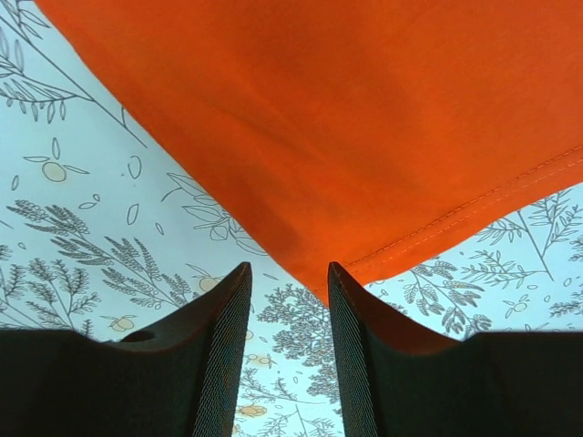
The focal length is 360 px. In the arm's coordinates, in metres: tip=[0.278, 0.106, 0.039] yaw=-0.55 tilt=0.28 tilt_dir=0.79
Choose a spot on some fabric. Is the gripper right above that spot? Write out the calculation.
Fabric: pixel (355, 123)
Spot straight below the gripper: (285, 229)
Error right in the image ≈ 0.027 m
Error up in the image ≈ 0.053 m
Image right, in the arm's axes = (cos(yaw), sin(yaw)) = (cos(-0.55), sin(-0.55)) = (0.853, -0.523)
Image up, in the arm's axes = (-sin(yaw), cos(yaw)) = (0.523, 0.853)
Move = error right × image right + error up × image up = 0.027 × (0.853, -0.523) + 0.053 × (0.523, 0.853) = (0.051, 0.031) m
Target = tip + move = (0.278, 0.106) + (0.051, 0.031) = (0.329, 0.137) m
Distance to move = √(0.051² + 0.031²) = 0.060 m
Lined up (within 0.02 m)? 0.060 ≥ 0.02, so no
